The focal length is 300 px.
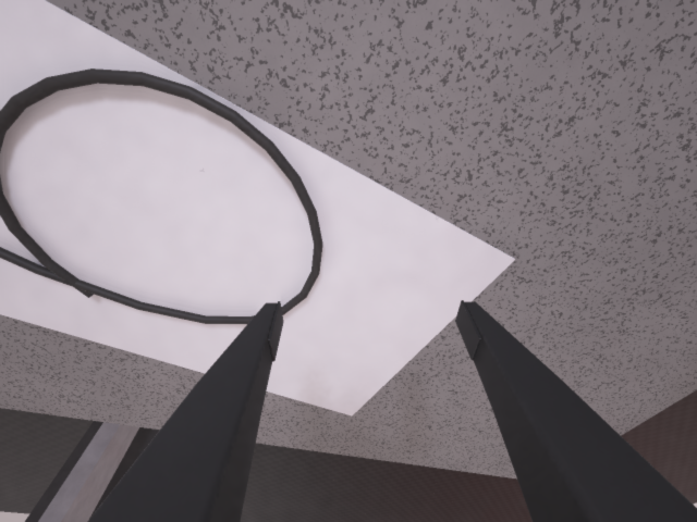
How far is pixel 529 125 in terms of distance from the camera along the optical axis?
0.513 feet

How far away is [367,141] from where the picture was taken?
0.526ft

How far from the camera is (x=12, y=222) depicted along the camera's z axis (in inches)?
7.07

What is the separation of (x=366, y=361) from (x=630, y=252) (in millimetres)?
205

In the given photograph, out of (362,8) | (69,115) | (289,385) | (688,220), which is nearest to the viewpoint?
(362,8)

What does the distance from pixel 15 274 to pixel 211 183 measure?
163 millimetres

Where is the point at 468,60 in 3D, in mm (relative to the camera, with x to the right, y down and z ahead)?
(56, -93, 140)

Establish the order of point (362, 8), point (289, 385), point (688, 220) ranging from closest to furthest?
1. point (362, 8)
2. point (688, 220)
3. point (289, 385)

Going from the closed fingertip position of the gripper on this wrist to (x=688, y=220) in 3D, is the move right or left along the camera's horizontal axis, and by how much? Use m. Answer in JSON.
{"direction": "right", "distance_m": 0.203}

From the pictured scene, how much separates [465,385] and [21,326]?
37.6 cm

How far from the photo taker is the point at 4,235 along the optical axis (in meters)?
0.190

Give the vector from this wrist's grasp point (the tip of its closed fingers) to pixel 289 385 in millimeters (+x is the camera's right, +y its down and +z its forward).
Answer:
(-64, 97, 163)

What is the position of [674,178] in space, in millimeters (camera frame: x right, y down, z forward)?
(186, -47, 173)

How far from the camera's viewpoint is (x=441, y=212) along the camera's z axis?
184 mm

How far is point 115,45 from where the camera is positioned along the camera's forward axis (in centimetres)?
13.5

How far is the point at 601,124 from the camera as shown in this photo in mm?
156

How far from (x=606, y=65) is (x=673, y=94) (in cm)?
4.1

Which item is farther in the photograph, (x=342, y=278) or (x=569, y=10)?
(x=342, y=278)

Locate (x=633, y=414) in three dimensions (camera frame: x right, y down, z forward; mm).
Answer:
(299, 162, 317)

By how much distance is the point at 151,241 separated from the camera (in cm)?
19.3

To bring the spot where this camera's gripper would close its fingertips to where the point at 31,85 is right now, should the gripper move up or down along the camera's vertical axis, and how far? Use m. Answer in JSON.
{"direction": "up", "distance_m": 0.103}

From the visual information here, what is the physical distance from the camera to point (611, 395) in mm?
296

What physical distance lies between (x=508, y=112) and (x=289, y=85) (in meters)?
0.110

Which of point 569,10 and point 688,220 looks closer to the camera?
point 569,10

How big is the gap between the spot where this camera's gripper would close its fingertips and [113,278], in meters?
0.194

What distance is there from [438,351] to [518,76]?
0.201 meters
